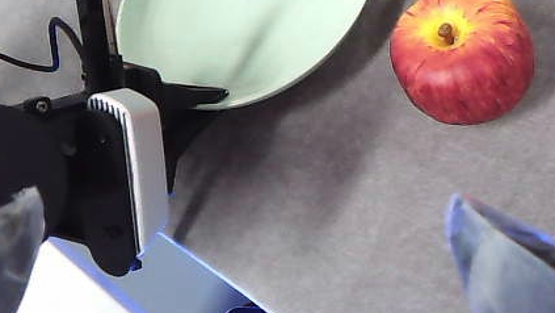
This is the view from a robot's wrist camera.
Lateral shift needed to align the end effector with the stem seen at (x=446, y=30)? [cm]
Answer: 10.2 centimeters to the right
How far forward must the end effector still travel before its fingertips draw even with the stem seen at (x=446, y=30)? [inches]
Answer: about 7.1 inches
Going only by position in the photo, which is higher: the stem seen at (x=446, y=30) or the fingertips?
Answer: the stem seen at (x=446, y=30)
